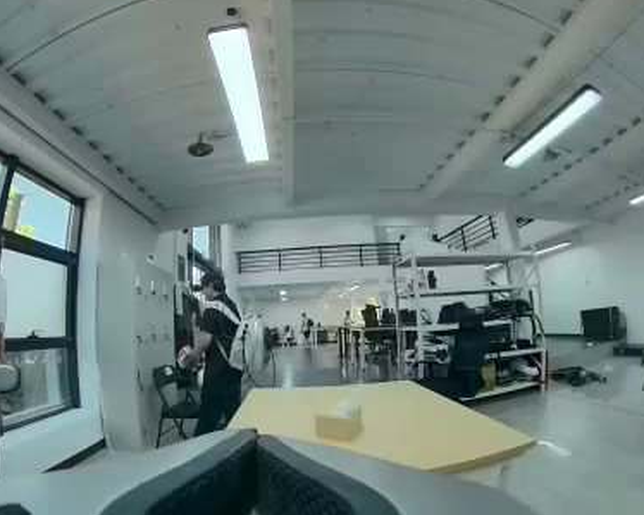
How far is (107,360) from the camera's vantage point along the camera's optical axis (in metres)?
1.667

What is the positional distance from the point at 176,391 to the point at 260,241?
332.7 centimetres

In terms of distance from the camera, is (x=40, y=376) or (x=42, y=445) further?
(x=40, y=376)

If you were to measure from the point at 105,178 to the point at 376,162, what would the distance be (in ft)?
9.393

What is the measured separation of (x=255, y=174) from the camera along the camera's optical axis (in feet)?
9.455

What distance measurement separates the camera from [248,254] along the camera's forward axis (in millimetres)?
5023

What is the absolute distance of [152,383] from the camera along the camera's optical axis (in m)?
1.923

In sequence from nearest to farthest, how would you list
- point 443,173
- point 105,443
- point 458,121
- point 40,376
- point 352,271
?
point 40,376 < point 105,443 < point 458,121 < point 443,173 < point 352,271

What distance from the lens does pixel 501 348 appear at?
9.705ft

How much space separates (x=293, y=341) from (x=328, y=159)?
347.5cm

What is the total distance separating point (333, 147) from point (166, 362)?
2845 millimetres

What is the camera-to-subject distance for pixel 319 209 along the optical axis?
3.461 metres

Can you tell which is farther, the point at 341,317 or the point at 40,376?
the point at 341,317

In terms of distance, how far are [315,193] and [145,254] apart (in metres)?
2.364

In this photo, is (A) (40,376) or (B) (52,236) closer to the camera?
(A) (40,376)

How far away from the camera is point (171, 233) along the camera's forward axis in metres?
3.638

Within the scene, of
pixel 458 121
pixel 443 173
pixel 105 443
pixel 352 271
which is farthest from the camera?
pixel 352 271

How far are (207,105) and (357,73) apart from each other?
3.705 feet

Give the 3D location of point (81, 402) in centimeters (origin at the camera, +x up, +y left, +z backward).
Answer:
(-128.7, 219.9, -150.7)

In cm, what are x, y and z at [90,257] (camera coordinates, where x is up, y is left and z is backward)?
(9.2, 216.7, -187.8)

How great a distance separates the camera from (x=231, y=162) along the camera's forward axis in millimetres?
2581

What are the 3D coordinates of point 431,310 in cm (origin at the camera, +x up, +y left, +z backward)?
(-130.4, -287.6, -663.5)

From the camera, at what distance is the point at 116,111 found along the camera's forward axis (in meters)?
1.540
